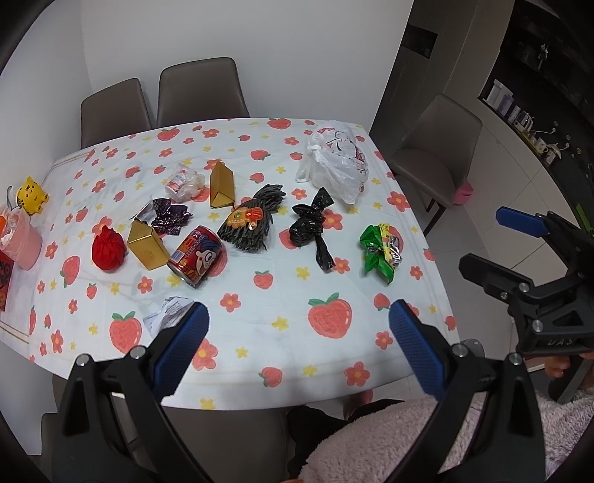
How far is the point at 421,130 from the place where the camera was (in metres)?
1.171

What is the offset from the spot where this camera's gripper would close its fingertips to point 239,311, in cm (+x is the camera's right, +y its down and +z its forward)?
(-9.7, 8.2, 22.8)

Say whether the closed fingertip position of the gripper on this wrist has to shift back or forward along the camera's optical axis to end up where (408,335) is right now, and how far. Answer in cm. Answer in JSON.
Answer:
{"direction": "back", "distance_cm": 4.0}

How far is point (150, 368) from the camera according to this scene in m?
0.063

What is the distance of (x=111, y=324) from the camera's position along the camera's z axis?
297mm

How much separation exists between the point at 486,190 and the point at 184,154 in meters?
2.148

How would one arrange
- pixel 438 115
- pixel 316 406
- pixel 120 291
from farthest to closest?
pixel 438 115 → pixel 316 406 → pixel 120 291

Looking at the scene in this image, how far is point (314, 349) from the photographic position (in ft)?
1.116

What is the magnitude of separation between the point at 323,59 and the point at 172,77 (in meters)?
0.765

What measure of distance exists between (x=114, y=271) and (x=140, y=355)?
42.5 centimetres

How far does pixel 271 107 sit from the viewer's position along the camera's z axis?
1.122m

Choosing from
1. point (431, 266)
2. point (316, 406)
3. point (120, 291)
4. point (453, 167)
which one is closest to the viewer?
point (120, 291)

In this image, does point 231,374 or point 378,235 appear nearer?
point 231,374

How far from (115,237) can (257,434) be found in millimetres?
656

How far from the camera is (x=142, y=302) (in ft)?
1.096

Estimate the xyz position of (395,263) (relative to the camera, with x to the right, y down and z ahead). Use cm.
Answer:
(18.2, 4.2, 39.5)

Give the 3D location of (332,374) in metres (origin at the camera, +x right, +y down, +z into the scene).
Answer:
(0.056, 0.214, 0.320)

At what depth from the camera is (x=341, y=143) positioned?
44.1 centimetres

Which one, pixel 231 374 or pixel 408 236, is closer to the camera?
pixel 231 374

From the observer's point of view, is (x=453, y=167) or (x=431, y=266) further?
(x=453, y=167)

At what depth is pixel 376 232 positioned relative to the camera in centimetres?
40.3

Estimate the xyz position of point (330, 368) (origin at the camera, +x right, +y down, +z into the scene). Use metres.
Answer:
(0.053, 0.205, 0.325)

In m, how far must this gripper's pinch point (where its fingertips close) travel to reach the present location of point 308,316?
0.256

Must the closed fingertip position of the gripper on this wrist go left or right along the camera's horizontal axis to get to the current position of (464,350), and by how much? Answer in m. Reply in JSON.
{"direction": "right", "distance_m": 0.065}

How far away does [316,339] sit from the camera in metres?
0.350

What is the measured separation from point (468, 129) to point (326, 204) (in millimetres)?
1313

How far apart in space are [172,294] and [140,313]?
77mm
